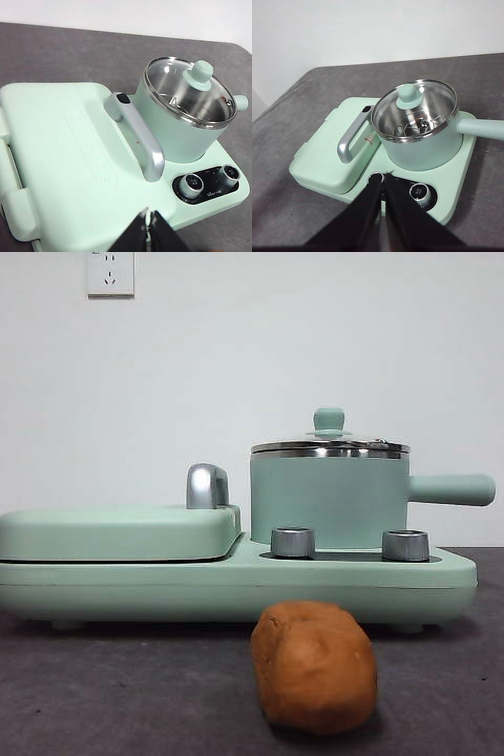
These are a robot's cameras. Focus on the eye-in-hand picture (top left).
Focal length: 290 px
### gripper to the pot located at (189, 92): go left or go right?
right

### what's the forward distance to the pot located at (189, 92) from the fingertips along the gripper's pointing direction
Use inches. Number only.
13.3

